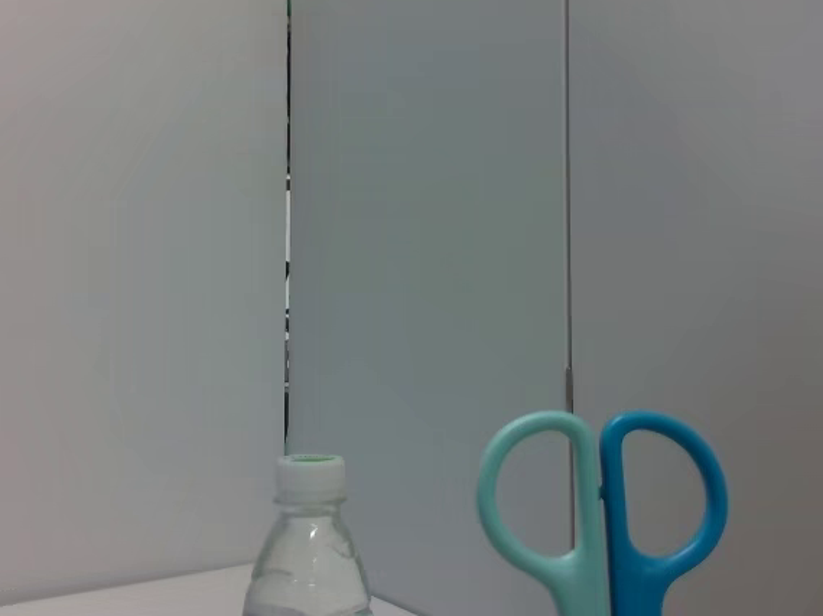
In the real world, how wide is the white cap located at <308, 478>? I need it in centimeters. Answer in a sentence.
The white cap located at <308, 478> measures 3.0 cm across.
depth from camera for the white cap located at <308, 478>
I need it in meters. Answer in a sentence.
From where the picture was taken, the white cap located at <308, 478> is about 0.389 m away.
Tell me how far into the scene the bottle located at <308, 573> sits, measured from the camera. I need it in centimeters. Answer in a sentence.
The bottle located at <308, 573> has a depth from the camera of 38.3 cm.
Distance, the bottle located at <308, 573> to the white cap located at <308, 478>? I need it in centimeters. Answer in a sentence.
The distance of the bottle located at <308, 573> from the white cap located at <308, 478> is about 4.0 cm.
